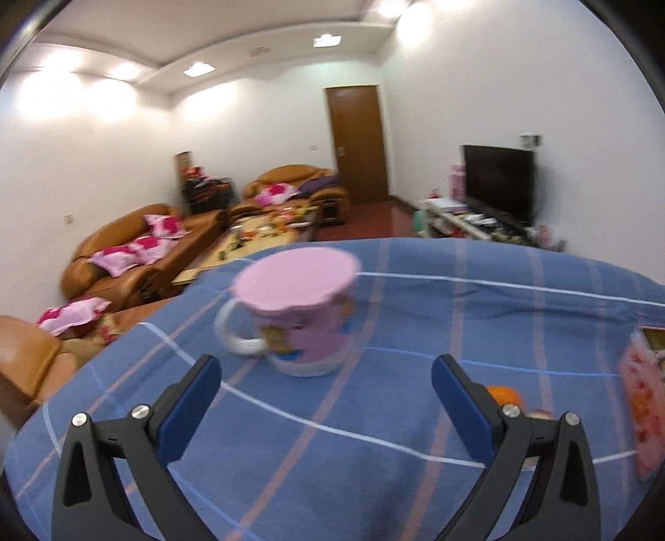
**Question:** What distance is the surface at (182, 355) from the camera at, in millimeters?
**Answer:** ~220 mm

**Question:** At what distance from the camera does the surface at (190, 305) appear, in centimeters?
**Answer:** ~27.7 cm

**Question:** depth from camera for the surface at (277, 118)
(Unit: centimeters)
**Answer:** ~339.9 cm

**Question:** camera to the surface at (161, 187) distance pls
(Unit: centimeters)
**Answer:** ~313.6 cm

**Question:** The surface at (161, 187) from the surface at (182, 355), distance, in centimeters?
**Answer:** ~407.2 cm

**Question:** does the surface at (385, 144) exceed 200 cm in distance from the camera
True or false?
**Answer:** true

